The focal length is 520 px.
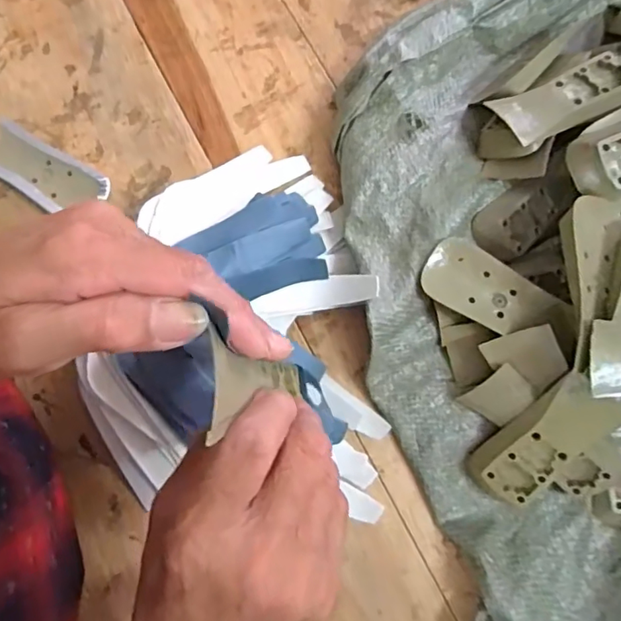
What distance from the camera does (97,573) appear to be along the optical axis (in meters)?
0.367

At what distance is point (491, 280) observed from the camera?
0.369 m

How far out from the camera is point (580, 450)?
370 mm

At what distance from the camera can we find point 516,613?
1.187 feet

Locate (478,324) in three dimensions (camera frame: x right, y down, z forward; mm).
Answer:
(112, 6, 378)

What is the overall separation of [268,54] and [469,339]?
0.270 m

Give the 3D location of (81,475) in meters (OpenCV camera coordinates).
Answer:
(-0.160, 0.112, 0.365)

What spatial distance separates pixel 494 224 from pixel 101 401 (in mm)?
293

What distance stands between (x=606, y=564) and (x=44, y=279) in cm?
40.1

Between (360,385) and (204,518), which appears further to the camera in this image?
(360,385)

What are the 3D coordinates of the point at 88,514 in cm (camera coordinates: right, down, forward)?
(-15.5, 13.8, 36.8)

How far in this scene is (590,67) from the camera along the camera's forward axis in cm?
37.4

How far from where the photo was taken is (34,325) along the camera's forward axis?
162 millimetres

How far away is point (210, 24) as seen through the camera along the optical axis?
1.327 ft

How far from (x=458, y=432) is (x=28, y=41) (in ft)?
1.487

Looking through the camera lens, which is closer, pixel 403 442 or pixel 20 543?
pixel 20 543

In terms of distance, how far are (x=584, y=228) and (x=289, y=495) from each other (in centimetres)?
25.7

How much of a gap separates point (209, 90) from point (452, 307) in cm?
24.9

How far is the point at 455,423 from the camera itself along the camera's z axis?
1.283 ft

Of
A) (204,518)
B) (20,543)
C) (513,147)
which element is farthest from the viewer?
(513,147)

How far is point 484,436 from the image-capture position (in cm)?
39.0

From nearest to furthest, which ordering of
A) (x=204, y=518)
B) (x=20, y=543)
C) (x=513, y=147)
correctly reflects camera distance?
1. (x=204, y=518)
2. (x=20, y=543)
3. (x=513, y=147)
